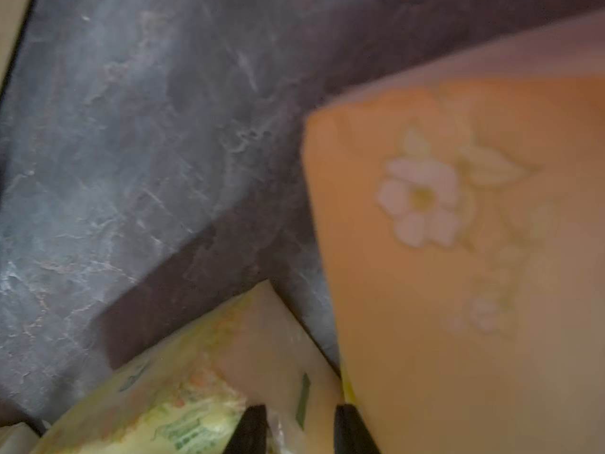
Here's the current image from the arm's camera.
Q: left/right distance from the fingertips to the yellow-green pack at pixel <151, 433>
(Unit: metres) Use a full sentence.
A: Seen from the wrist camera, the yellow-green pack at pixel <151, 433> is offset from the fingertips by 0.046 metres left.
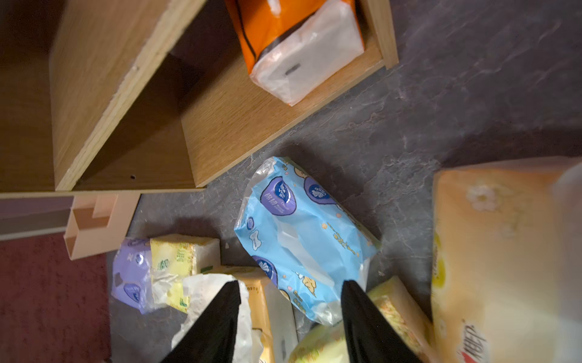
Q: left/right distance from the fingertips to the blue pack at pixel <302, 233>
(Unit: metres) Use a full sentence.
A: Seen from the wrist camera, the blue pack at pixel <302, 233> is offset from the fingertips by 0.013 metres right.
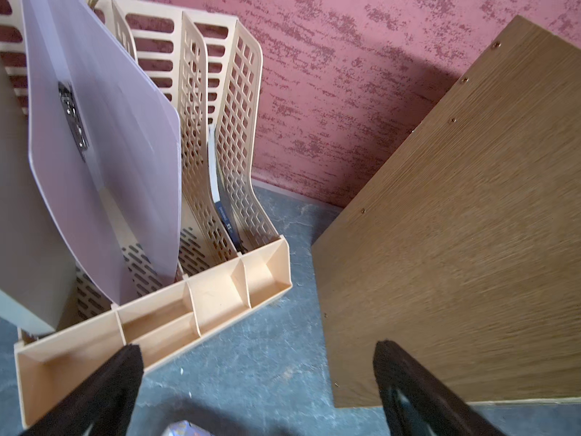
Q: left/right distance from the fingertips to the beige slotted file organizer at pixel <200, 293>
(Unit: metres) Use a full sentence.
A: Seen from the wrist camera, the beige slotted file organizer at pixel <200, 293> is offset from the fingertips by 0.086 metres left.
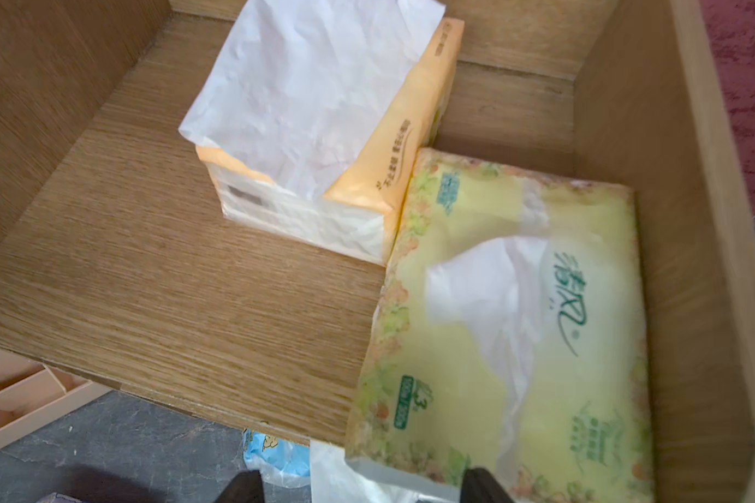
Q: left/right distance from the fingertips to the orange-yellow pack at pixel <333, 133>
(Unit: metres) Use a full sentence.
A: Seen from the wrist camera, the orange-yellow pack at pixel <333, 133> is offset from the fingertips by 0.011 metres left.
